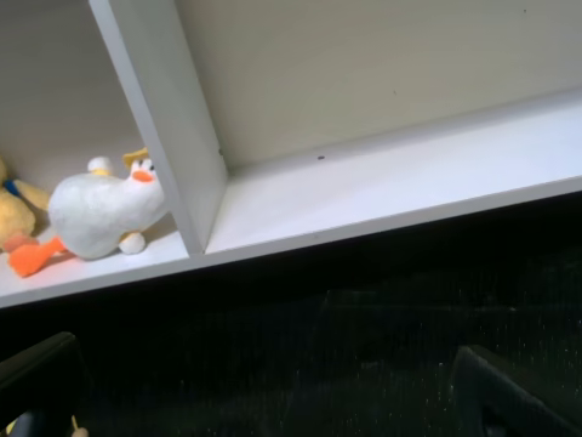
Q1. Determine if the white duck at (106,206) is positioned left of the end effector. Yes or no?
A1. Yes

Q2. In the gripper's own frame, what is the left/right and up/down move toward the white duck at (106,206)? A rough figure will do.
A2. 14 centimeters to the left, 7 centimeters down

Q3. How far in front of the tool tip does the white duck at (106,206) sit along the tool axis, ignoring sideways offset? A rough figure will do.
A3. 23 centimeters

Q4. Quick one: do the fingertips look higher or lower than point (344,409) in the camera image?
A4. Higher

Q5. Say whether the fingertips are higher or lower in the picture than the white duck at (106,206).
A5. Lower

